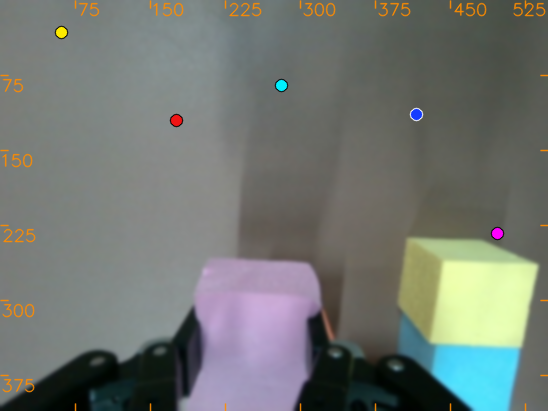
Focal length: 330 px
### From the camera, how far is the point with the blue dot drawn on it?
Roughly 249 mm.

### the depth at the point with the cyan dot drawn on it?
Roughly 240 mm.

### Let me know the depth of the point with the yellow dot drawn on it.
Roughly 225 mm.

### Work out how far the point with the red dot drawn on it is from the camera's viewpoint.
Roughly 240 mm.

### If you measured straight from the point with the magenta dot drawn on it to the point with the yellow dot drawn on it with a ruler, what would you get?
Roughly 361 mm.

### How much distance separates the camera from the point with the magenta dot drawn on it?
Roughly 270 mm.

